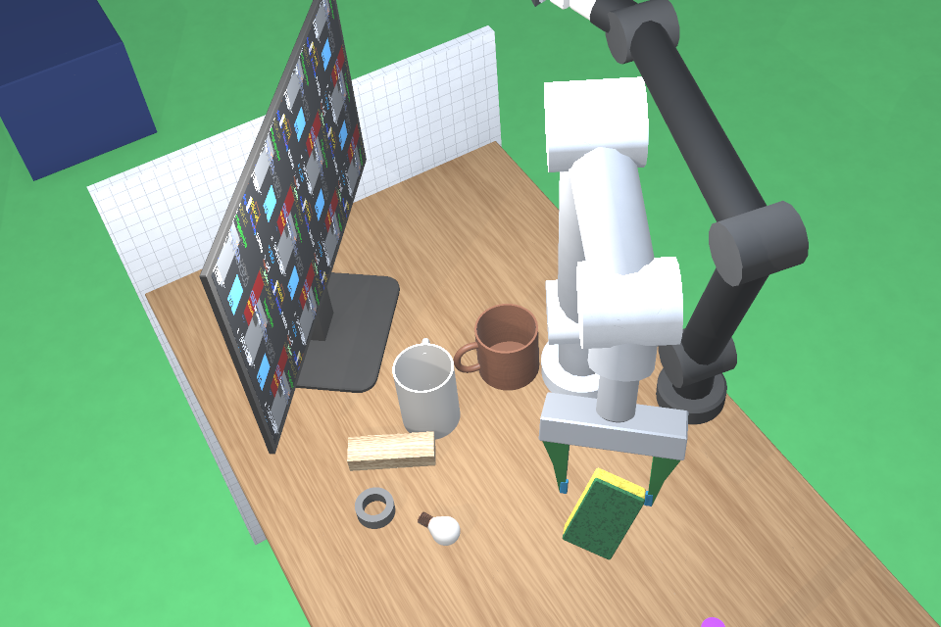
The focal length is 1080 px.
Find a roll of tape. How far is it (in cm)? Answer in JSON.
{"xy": [377, 518], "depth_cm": 140.2}
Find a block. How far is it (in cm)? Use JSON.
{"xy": [391, 451], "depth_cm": 146.1}
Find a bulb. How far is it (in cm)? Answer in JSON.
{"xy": [441, 528], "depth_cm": 136.8}
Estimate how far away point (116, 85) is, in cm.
307.9
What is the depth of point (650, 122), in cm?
313.2
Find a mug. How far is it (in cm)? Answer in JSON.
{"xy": [504, 336], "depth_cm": 158.3}
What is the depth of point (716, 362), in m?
1.403
